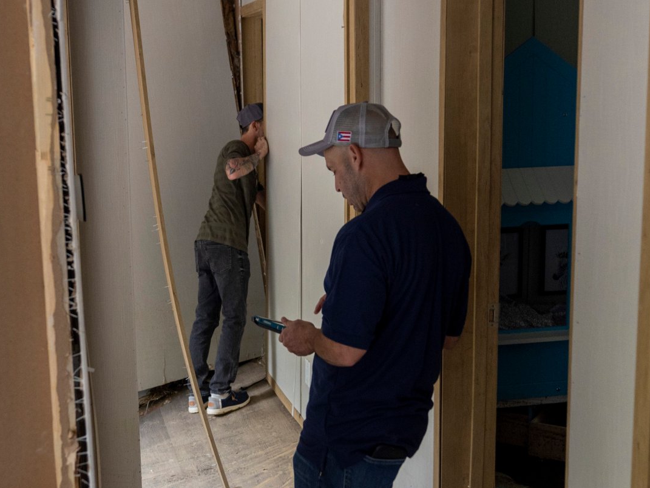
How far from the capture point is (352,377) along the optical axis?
2187 mm

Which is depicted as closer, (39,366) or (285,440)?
(39,366)

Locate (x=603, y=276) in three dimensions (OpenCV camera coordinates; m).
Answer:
(0.56, 0.07, 1.79)

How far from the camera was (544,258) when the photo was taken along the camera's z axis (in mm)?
3442

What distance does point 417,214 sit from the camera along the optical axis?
2.12m

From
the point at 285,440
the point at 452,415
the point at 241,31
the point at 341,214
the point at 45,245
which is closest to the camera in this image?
the point at 45,245

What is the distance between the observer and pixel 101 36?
2.64m

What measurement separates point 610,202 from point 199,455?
2.87 meters

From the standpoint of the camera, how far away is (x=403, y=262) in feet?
6.93

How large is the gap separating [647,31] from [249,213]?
3.15 m

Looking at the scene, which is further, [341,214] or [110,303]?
[341,214]

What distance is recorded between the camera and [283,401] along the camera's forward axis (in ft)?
15.6

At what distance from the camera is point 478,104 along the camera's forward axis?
2449 mm

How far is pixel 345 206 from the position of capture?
10.7ft

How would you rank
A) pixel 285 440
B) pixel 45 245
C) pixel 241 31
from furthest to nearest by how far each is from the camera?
pixel 241 31, pixel 285 440, pixel 45 245

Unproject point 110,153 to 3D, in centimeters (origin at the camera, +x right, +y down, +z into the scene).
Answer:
(-69, -29, 271)

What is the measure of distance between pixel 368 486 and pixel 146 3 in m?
3.25

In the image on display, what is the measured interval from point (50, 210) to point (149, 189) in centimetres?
347

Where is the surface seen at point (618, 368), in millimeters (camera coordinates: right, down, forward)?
(575, 246, 1762)

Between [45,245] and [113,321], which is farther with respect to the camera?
[113,321]

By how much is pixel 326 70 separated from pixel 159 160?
1484mm

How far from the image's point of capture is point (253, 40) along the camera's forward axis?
5053 mm

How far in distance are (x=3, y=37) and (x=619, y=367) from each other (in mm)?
1298
